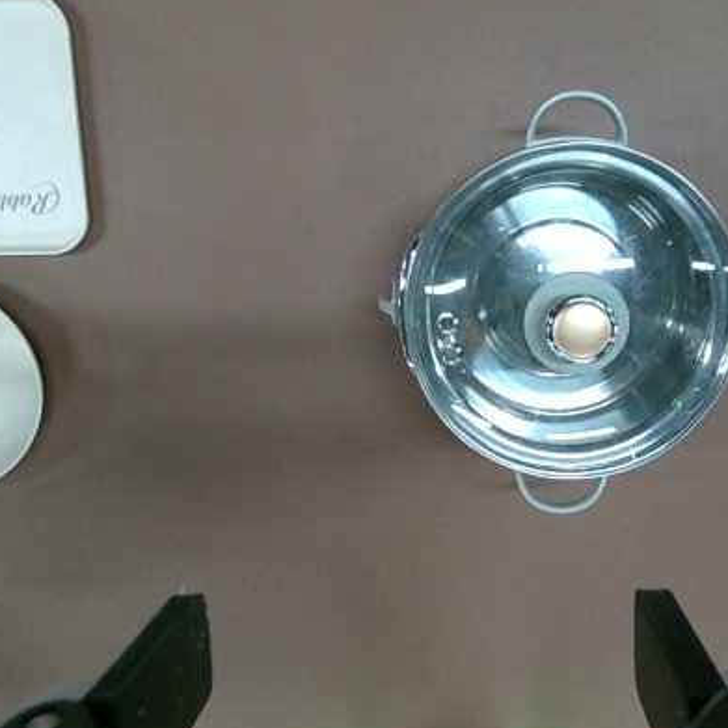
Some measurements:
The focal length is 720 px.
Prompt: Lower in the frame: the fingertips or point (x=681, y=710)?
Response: Point (x=681, y=710)

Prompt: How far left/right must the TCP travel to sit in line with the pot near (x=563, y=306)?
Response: Right: 74mm

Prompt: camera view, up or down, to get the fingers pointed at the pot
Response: Up

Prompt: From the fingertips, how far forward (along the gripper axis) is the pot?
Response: 307mm

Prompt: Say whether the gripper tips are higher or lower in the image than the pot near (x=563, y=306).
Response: Lower

